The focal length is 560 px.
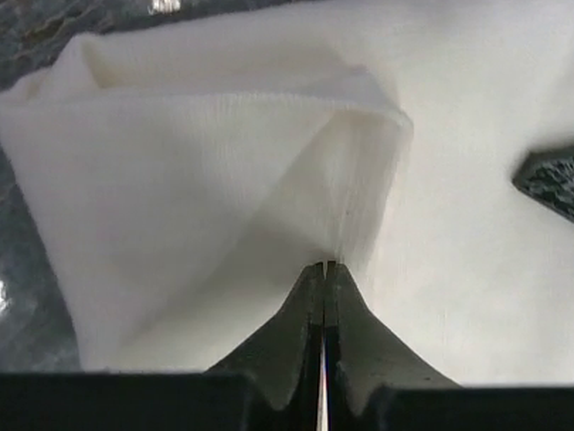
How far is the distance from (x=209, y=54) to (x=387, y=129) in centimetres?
4.5

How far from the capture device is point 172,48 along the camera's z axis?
0.401 feet

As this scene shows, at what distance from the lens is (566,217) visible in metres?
0.169

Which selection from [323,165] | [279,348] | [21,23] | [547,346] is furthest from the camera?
[547,346]

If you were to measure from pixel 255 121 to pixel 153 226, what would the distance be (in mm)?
35

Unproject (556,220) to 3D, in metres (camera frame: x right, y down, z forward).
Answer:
(0.091, 0.002, 0.181)

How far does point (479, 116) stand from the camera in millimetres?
153

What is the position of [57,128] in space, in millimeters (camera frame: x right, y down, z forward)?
(-47, -18, 118)

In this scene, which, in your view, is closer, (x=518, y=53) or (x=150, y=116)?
(x=150, y=116)

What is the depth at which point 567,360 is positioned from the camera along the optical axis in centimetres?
20.5

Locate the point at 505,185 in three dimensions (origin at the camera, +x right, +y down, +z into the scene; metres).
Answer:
(0.069, -0.010, 0.171)

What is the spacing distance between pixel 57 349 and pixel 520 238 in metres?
0.144

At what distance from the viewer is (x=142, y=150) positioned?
4.83 inches

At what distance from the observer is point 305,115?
0.417 ft

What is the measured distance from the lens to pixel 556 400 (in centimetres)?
3.3

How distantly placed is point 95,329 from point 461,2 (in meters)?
0.123

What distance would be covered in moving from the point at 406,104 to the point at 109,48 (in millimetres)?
72

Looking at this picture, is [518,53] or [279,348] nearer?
[279,348]

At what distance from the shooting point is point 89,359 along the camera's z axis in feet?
0.478

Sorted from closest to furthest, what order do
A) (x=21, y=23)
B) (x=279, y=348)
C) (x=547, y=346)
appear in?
1. (x=279, y=348)
2. (x=21, y=23)
3. (x=547, y=346)

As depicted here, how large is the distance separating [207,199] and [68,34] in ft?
0.148

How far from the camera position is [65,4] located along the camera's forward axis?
0.378ft

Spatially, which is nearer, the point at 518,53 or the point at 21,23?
the point at 21,23
